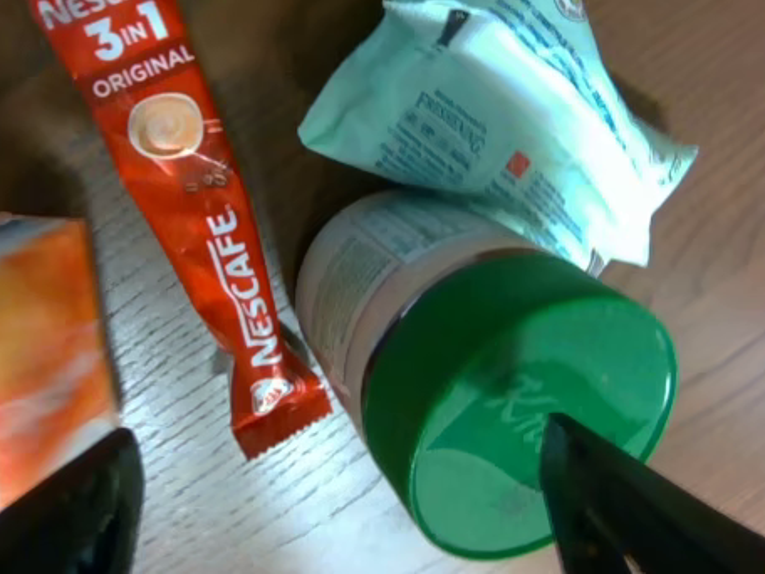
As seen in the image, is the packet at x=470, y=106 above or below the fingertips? The packet at x=470, y=106 appears above the fingertips in the image.
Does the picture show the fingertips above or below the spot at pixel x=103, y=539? The fingertips appear above the spot at pixel x=103, y=539 in the picture.
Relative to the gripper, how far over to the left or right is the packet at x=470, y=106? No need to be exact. The lateral offset of the packet at x=470, y=106 from the gripper fingertips is 3 centimeters to the right.
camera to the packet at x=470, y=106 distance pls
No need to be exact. Along the camera's viewing axis, the packet at x=470, y=106 is 13 centimeters out.
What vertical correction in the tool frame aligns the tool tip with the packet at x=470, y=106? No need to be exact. To line the gripper up with the packet at x=470, y=106 in its own frame, it must move 5 centimeters up.
